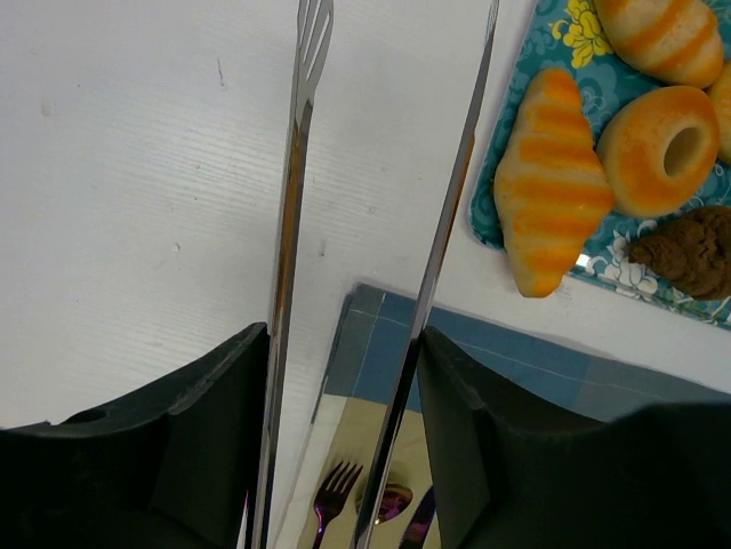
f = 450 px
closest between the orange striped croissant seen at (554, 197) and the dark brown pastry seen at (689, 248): The orange striped croissant
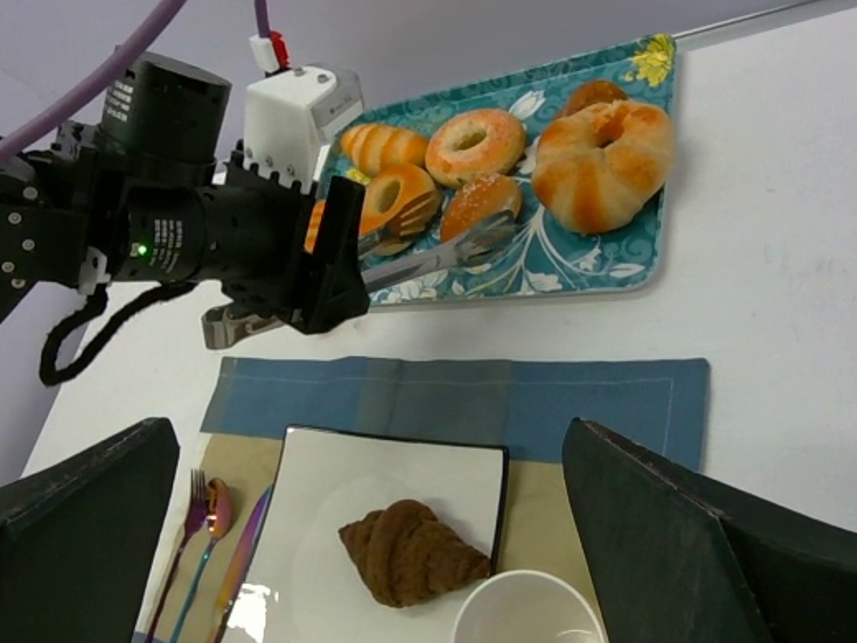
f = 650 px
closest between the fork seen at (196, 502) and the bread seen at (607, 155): The bread
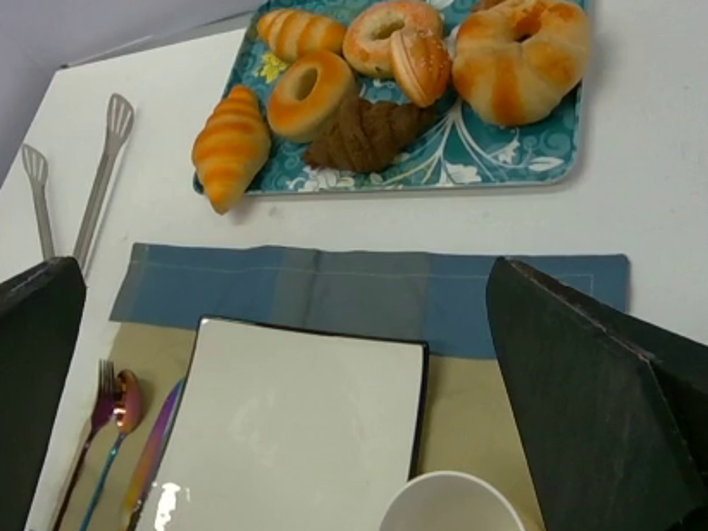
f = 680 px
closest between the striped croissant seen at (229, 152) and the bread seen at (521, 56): The bread
